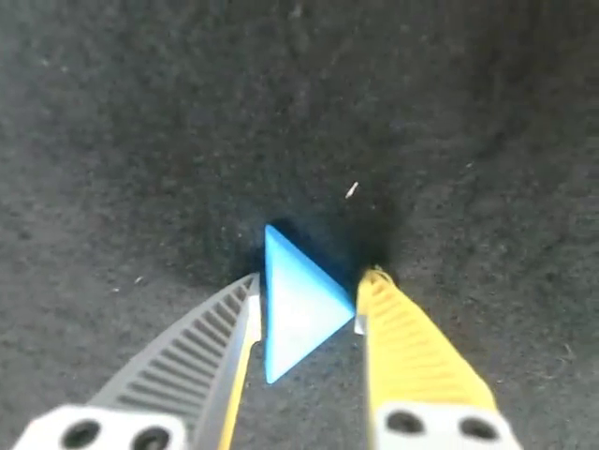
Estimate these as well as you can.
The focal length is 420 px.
I'd like the distance from the camera to the spot at <376, 111>. [centimeters]

9.6 cm

Seen from the camera, which is farther off, the spot at <192, 341> or the spot at <533, 419>?

The spot at <533, 419>

Please tell me the depth of the spot at <435, 432> as seen from the camera. [centimeters]

7.0 cm

How far is the spot at <372, 191> from where the picture was taken? [centimeters]

10.5 cm

what depth is the blue triangle at <300, 299> at
[centimeters]

10.8 cm

